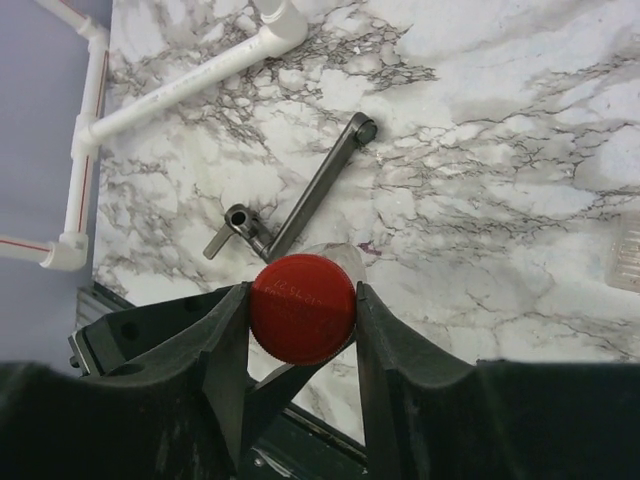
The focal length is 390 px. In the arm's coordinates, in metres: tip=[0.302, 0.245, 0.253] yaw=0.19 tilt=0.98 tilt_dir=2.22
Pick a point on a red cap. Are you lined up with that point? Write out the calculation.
Red cap: at (303, 295)
Going straight down, the gripper lands at: (307, 294)
Error right in the picture ≈ 0.007 m
Error up in the picture ≈ 0.002 m
Picture right, in the arm's axes = (cos(yaw), sin(yaw)) = (cos(0.19), sin(0.19)) = (0.982, 0.189)
Picture up, in the arm's axes = (-sin(yaw), cos(yaw)) = (-0.189, 0.982)
Move = error right × picture right + error up × picture up = 0.007 × (0.982, 0.189) + 0.002 × (-0.189, 0.982) = (0.006, 0.003) m
Target = tip + move = (0.302, 0.245) + (0.006, 0.003) = (0.308, 0.248) m
Length of the move = √(0.006² + 0.003²) = 0.007 m
Lined up (within 0.02 m)? 0.007 < 0.02, so yes
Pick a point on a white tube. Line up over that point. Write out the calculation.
White tube: at (247, 52)
Going straight down, the gripper lands at: (307, 294)
Error right in the picture ≈ -0.219 m
Error up in the picture ≈ 0.221 m
Picture right, in the arm's axes = (cos(yaw), sin(yaw)) = (cos(0.19), sin(0.19)) = (0.982, 0.189)
Picture up, in the arm's axes = (-sin(yaw), cos(yaw)) = (-0.189, 0.982)
Move = error right × picture right + error up × picture up = -0.219 × (0.982, 0.189) + 0.221 × (-0.189, 0.982) = (-0.257, 0.176) m
Target = tip + move = (0.302, 0.245) + (-0.257, 0.176) = (0.045, 0.421) m
Length of the move = √((-0.257)² + 0.176²) = 0.311 m
Lined up already (within 0.02 m)? 0.311 ≥ 0.02, so no
